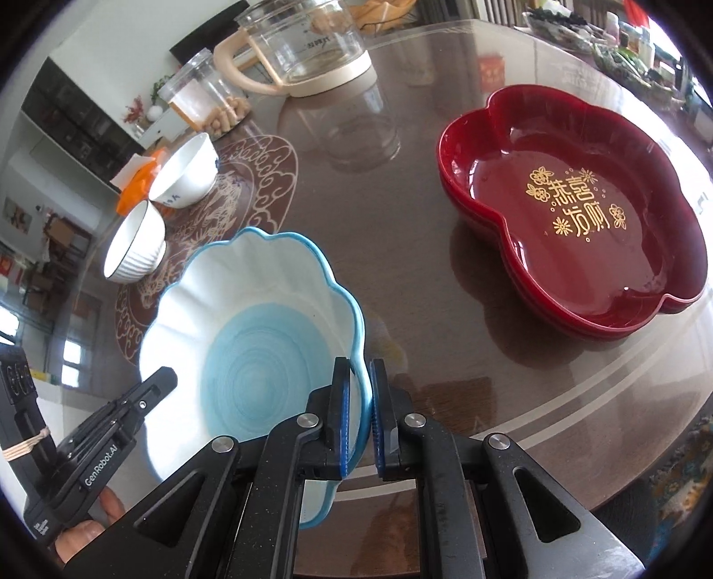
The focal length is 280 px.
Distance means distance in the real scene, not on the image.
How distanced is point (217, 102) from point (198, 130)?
0.060 metres

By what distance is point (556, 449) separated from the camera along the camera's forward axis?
0.097 metres

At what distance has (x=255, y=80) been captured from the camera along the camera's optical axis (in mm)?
324

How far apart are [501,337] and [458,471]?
0.321 feet

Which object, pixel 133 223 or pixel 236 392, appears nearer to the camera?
pixel 236 392

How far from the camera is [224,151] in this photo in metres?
0.348

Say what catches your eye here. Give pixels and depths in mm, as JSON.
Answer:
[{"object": "table", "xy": [401, 250], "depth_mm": 175}]

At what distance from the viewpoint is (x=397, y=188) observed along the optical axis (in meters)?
0.196

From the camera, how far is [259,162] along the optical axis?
287 mm

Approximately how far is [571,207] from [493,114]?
0.252ft

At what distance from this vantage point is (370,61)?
0.309m

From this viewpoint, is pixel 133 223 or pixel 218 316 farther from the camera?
pixel 133 223

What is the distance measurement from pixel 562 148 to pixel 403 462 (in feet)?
0.707

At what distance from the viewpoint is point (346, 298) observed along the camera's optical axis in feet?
0.371

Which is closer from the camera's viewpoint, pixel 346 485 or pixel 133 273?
pixel 346 485

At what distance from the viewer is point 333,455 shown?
6.8cm

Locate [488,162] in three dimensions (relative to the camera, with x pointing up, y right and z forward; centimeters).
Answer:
(8.5, 8.7, 14.6)

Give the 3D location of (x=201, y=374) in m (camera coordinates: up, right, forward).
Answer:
(-0.061, -0.116, 0.182)
